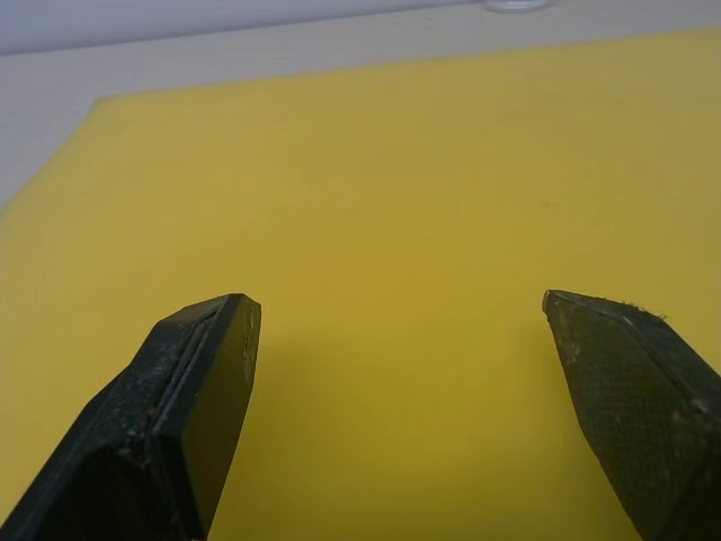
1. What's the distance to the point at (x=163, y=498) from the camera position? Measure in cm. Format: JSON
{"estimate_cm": 5.9}
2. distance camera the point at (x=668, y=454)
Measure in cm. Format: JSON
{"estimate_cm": 6.1}
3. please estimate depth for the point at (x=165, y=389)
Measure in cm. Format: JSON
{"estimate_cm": 6.1}
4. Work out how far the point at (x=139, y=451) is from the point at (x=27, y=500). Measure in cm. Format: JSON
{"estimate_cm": 1.3}
